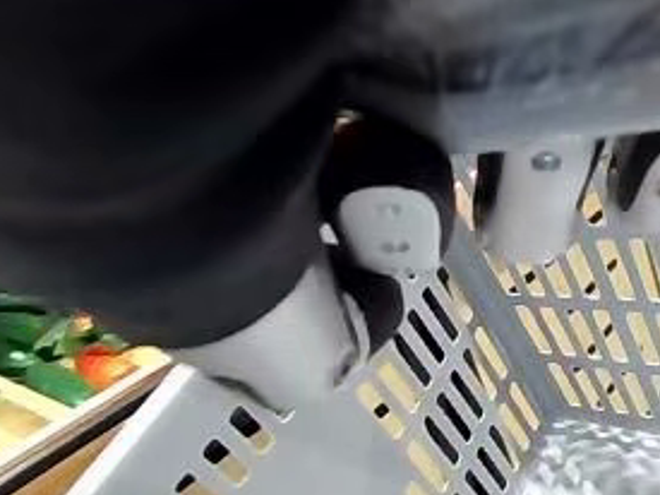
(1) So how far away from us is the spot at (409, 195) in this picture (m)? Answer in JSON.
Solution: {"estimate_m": 0.086}
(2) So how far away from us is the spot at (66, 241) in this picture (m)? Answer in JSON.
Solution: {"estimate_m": 0.069}
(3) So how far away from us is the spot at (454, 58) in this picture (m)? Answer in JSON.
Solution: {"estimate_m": 0.073}
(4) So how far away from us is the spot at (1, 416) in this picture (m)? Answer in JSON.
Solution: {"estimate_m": 0.660}
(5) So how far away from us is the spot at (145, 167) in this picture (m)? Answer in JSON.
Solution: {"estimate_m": 0.061}
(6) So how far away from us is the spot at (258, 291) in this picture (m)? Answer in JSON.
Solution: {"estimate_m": 0.082}
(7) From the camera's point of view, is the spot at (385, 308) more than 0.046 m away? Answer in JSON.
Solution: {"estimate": true}
